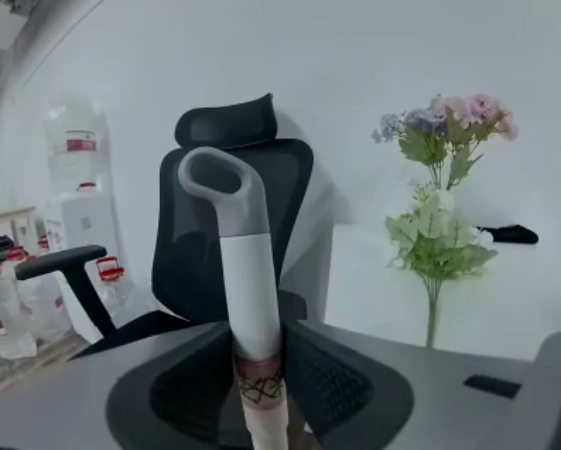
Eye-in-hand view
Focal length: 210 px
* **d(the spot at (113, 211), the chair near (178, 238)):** 671 mm
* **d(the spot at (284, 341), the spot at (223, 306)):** 572 mm
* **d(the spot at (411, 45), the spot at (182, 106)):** 848 mm
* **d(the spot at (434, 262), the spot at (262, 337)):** 306 mm
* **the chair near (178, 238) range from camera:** 652 mm
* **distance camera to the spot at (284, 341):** 98 mm
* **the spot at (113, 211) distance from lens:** 969 mm
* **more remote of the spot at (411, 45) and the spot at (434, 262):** the spot at (411, 45)
